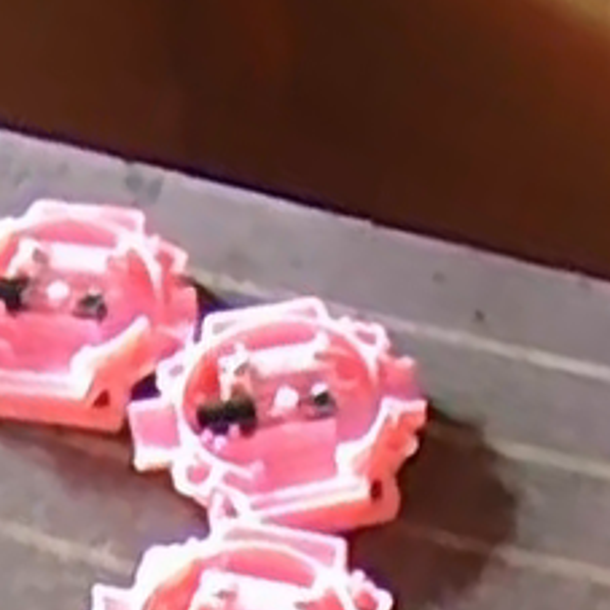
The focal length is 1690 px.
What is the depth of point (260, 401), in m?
0.326
